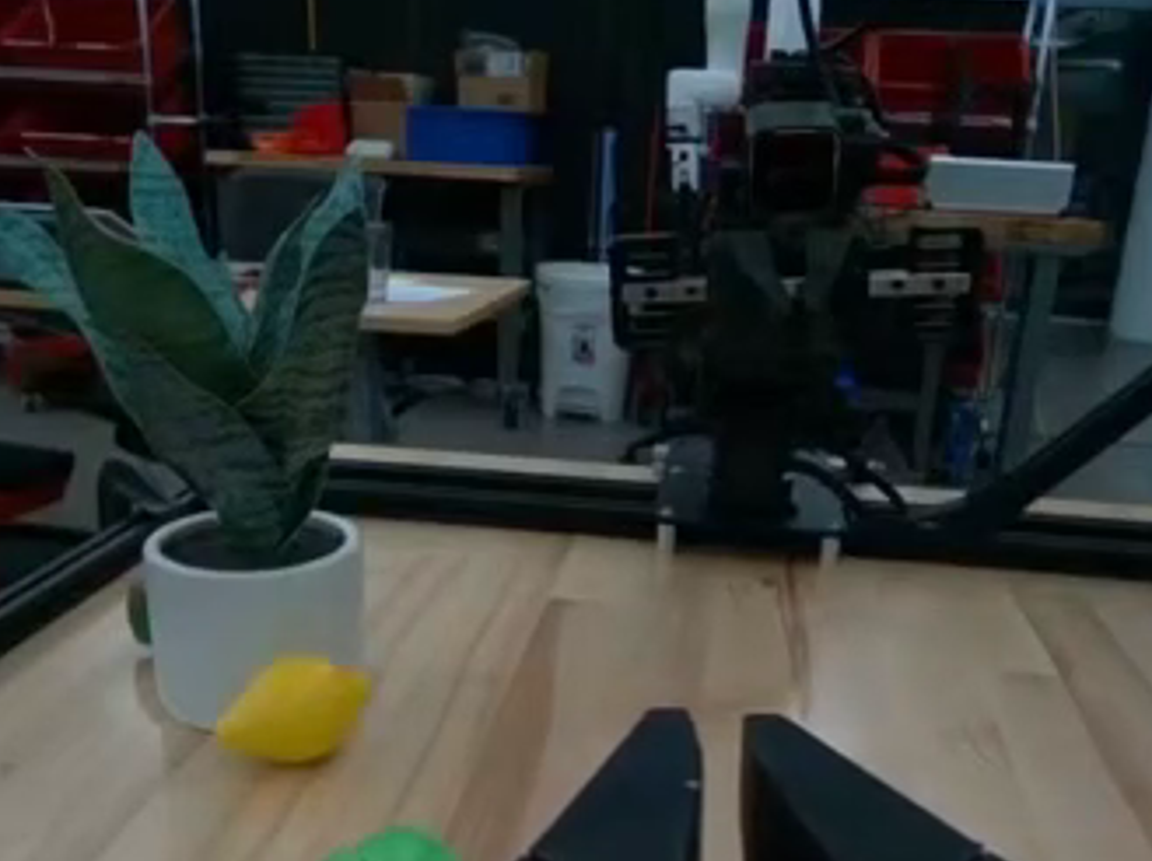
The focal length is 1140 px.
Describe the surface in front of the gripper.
A light wooden tabletop.

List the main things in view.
Potted plant, lemon, green object, gripper fingers, robotic equipment, white bucket, shelves and bins.

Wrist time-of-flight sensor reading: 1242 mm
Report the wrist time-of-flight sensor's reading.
1242 mm

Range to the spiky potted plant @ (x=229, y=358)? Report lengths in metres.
Approximately 0.439 m

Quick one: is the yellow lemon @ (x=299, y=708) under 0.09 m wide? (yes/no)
Yes

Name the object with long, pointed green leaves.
It is a potted plant.

